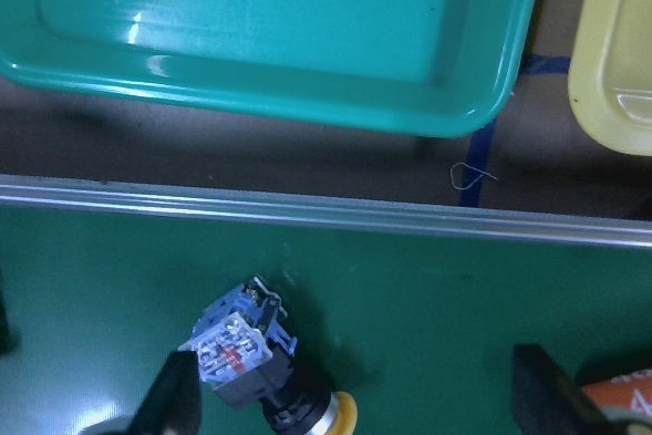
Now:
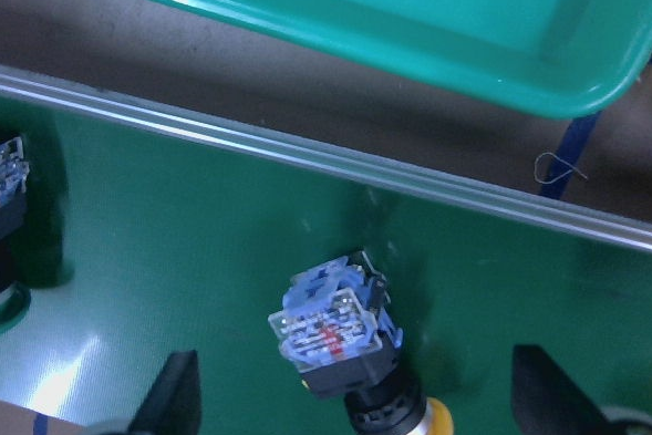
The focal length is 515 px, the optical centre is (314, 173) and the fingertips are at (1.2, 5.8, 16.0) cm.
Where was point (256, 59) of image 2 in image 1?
[194, 125]
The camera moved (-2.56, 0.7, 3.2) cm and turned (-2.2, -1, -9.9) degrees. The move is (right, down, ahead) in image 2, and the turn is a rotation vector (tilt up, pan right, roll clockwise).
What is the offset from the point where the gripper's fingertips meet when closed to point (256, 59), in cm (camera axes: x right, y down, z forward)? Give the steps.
Match in image 1: (194, 125)
Lens distortion: small
With the camera's turn undone = (194, 125) rotated by (2.2, 1, 9.9) degrees = (215, 86)
Disparity in x = 215 - 256 = -41 px
Pixels from centre = 215 - 314 = -99 px
Depth = (focal length × move right - pixels from centre × move ahead) / disparity = (515 × (-2.56) - (-99) × 3.2) / (-41) = (-1318.4 - (-316.8)) / (-41) = -1001.6 / (-41) = 24.4 cm
Right of the camera = (x - centre x) × depth / focal length = (256 - 314) × 24.4 / 515 = -2.7 cm
Down from the camera = (y - centre y) × depth / focal length = (59 - 173) × 24.4 / 515 = -5.4 cm
Offset = (right, down, depth) - fingertips = (-2.7, -5.4, 24.4) - (1.2, 5.8, 16.0) = (-3.9, -11.2, 8.4) cm
Would closing now pinch that exact spot? no
